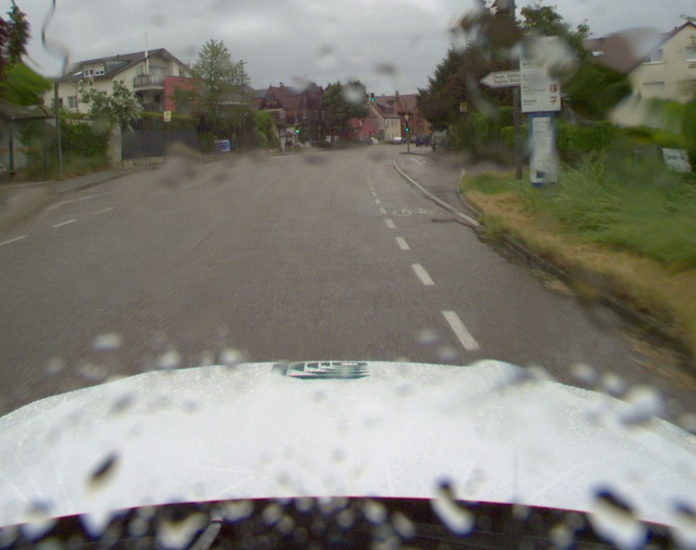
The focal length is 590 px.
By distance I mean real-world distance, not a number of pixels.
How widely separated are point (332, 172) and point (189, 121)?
60.9ft

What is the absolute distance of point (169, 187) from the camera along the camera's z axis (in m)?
19.3

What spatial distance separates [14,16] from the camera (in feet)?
104

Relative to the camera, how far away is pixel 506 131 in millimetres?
27932

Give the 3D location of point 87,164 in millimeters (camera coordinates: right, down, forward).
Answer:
(-11266, -4573, 24406)

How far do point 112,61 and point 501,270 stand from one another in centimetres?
5711

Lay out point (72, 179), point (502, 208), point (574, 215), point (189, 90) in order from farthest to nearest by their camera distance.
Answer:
1. point (189, 90)
2. point (72, 179)
3. point (502, 208)
4. point (574, 215)

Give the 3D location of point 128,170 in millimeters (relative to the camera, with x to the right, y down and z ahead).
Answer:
(-10808, -4948, 27821)

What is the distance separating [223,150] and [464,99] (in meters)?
21.1

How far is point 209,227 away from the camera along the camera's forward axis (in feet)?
34.8

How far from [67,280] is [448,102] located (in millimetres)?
33616

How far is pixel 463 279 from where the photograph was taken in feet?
22.4

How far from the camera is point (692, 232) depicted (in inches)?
230

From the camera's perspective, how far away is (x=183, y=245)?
8.80 meters

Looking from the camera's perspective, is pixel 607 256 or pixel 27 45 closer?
pixel 607 256

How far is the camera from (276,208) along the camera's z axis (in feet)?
44.4

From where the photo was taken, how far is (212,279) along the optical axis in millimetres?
7033

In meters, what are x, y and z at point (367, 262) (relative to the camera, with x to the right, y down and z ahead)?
(0.22, -0.18, 7.59)

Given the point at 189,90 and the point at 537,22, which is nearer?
the point at 537,22

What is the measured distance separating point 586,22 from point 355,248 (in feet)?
106

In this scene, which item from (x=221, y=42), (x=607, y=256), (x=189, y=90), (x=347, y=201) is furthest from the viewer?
(x=189, y=90)

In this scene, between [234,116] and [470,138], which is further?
[234,116]

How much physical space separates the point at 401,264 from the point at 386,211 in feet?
17.3
